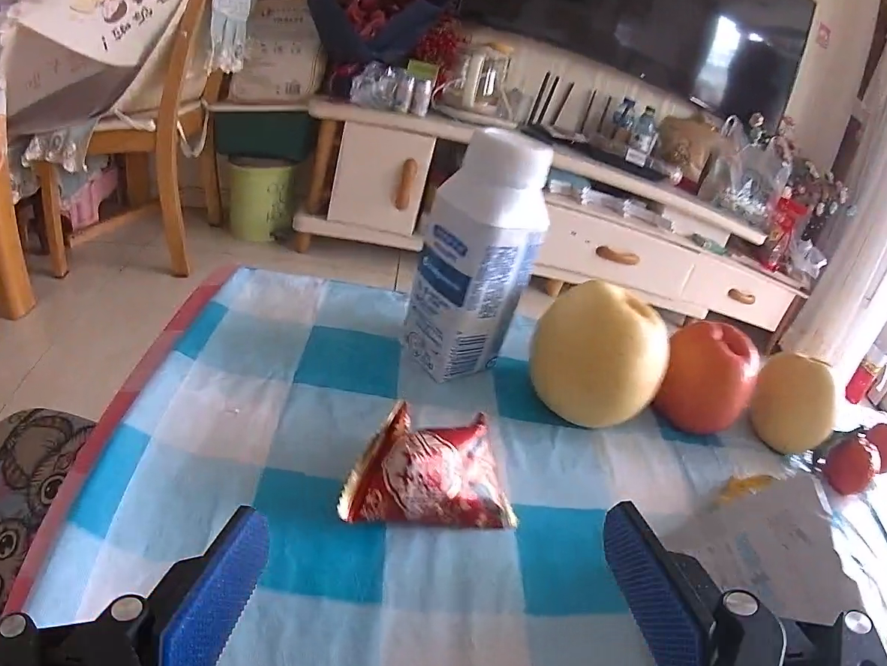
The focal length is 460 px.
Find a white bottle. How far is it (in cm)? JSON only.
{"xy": [488, 219], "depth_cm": 19.9}
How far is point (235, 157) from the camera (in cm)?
112.7
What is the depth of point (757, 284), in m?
1.311
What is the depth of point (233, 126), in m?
1.052
